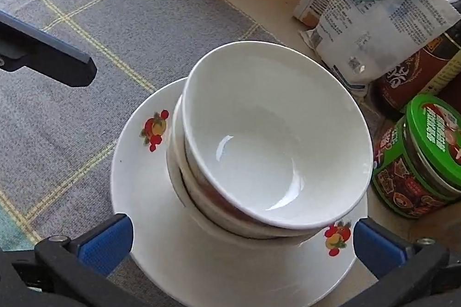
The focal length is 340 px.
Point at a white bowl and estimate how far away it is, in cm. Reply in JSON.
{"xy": [275, 132], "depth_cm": 21.1}
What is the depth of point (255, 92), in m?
0.203
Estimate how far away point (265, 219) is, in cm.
13.7
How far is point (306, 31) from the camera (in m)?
0.403
